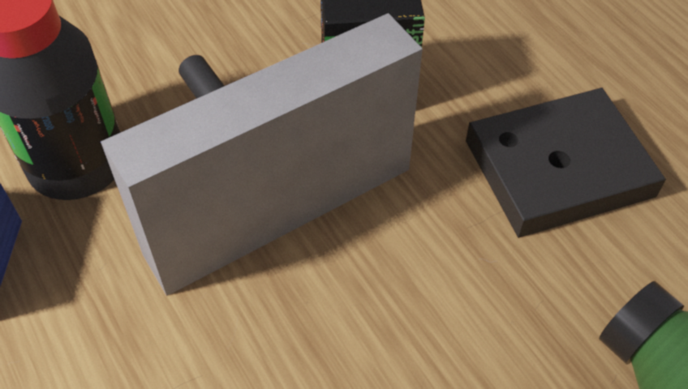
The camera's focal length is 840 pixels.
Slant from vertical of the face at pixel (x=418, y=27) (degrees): 0
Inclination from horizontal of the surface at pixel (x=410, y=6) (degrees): 0
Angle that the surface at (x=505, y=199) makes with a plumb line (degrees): 0
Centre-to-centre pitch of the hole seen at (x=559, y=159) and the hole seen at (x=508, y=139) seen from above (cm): 2.4
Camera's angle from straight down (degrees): 35
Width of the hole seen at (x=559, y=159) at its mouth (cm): 1.0
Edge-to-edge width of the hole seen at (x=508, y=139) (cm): 0.9
